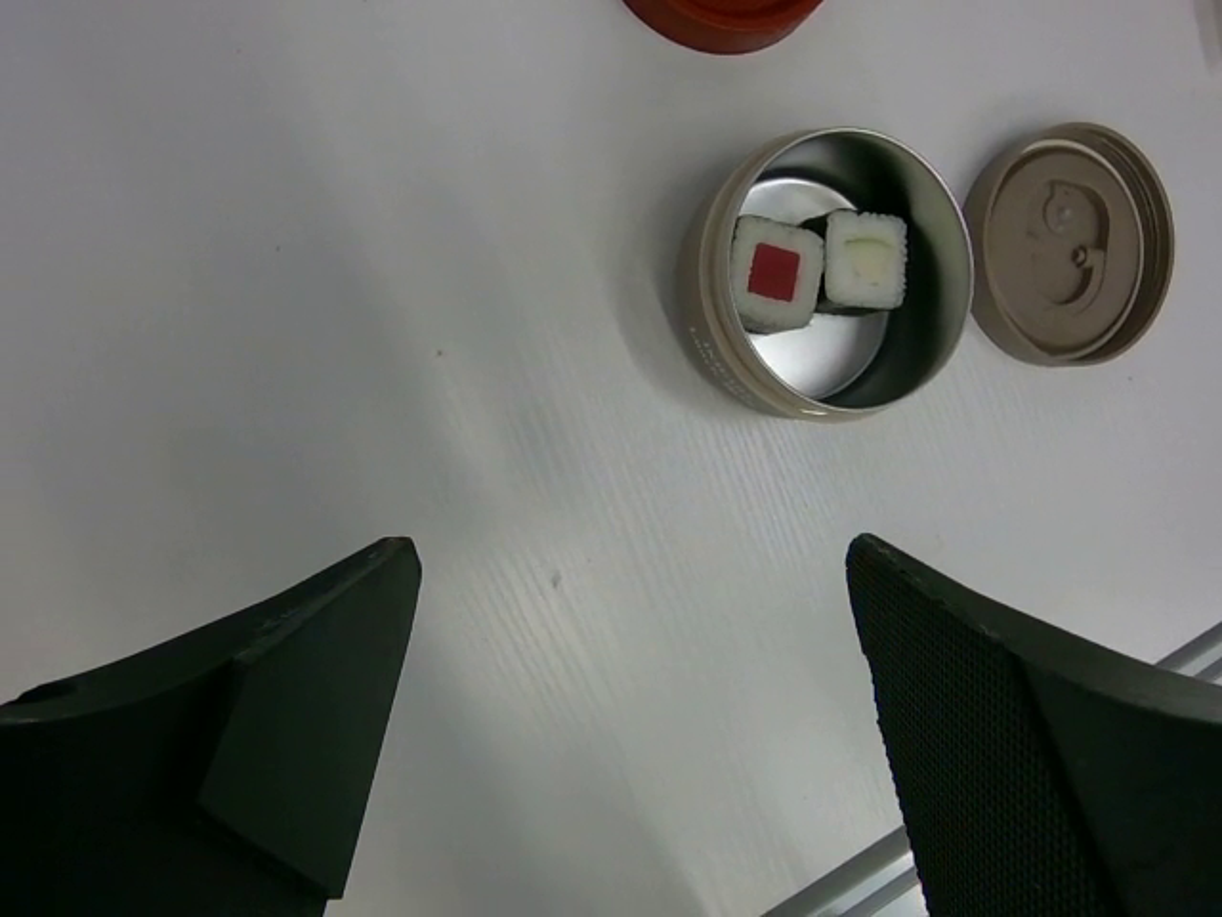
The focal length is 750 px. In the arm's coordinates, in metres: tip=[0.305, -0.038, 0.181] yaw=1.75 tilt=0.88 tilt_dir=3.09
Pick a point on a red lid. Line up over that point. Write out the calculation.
Red lid: pixel (718, 27)
Going straight down, the gripper lands at: (525, 499)
Offset right in the picture ≈ 0.078 m
Offset up in the picture ≈ 0.192 m
Picture right, in the arm's axes = (cos(yaw), sin(yaw)) = (cos(1.75), sin(1.75)) = (-0.178, 0.984)
Picture up, in the arm's axes = (-sin(yaw), cos(yaw)) = (-0.984, -0.178)
Move = offset right × picture right + offset up × picture up = 0.078 × (-0.178, 0.984) + 0.192 × (-0.984, -0.178) = (-0.203, 0.043) m
Target = tip + move = (0.305, -0.038) + (-0.203, 0.043) = (0.102, 0.005) m
Length of the move = √((-0.203)² + 0.043²) = 0.208 m
Lined up already (within 0.02 m)? 0.208 ≥ 0.02, so no
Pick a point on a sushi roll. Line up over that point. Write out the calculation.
Sushi roll: pixel (774, 256)
Going straight down, the gripper lands at: (525, 499)
Offset right in the picture ≈ 0.097 m
Offset up in the picture ≈ 0.097 m
Picture right, in the arm's axes = (cos(yaw), sin(yaw)) = (cos(1.75), sin(1.75)) = (-0.178, 0.984)
Picture up, in the arm's axes = (-sin(yaw), cos(yaw)) = (-0.984, -0.178)
Move = offset right × picture right + offset up × picture up = 0.097 × (-0.178, 0.984) + 0.097 × (-0.984, -0.178) = (-0.113, 0.078) m
Target = tip + move = (0.305, -0.038) + (-0.113, 0.078) = (0.192, 0.040) m
Length of the move = √((-0.113)² + 0.078²) = 0.137 m
Lined up already (within 0.02 m)? 0.137 ≥ 0.02, so no
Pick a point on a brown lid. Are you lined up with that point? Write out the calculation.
Brown lid: pixel (1066, 211)
Going straight down, the gripper lands at: (525, 499)
Offset right in the picture ≈ 0.270 m
Offset up in the picture ≈ 0.137 m
Picture right, in the arm's axes = (cos(yaw), sin(yaw)) = (cos(1.75), sin(1.75)) = (-0.178, 0.984)
Picture up, in the arm's axes = (-sin(yaw), cos(yaw)) = (-0.984, -0.178)
Move = offset right × picture right + offset up × picture up = 0.270 × (-0.178, 0.984) + 0.137 × (-0.984, -0.178) = (-0.183, 0.241) m
Target = tip + move = (0.305, -0.038) + (-0.183, 0.241) = (0.122, 0.203) m
Length of the move = √((-0.183)² + 0.241²) = 0.303 m
Lined up (within 0.02 m)? 0.303 ≥ 0.02, so no
